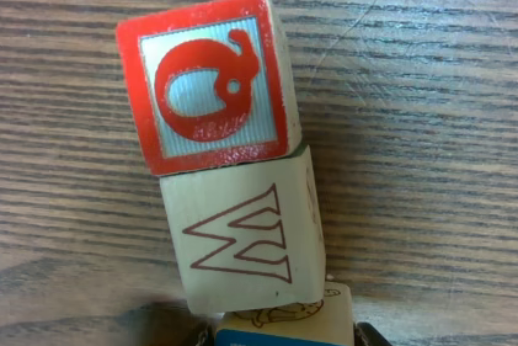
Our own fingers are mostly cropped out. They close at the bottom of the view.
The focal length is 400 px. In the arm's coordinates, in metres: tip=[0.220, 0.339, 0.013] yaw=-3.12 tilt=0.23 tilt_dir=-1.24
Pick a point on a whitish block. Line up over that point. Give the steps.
Whitish block: at (249, 229)
Going straight down, the gripper lands at: (280, 344)
Offset right in the picture ≈ -0.005 m
Offset up in the picture ≈ 0.030 m
Picture right, in the arm's axes = (cos(yaw), sin(yaw)) = (cos(-3.12), sin(-3.12)) = (-1.000, -0.022)
Picture up, in the arm's axes = (-sin(yaw), cos(yaw)) = (0.022, -1.000)
Move = offset right * picture right + offset up * picture up = -0.005 * (-1.000, -0.022) + 0.030 * (0.022, -1.000) = (0.006, -0.030) m
Goal = tip + move = (0.220, 0.339) + (0.006, -0.030) = (0.226, 0.309) m
Distance to move = sqrt(0.006^2 + (-0.030)^2) = 0.031 m
Lined up before moving (within 0.02 m)? 0.031 >= 0.02, so no
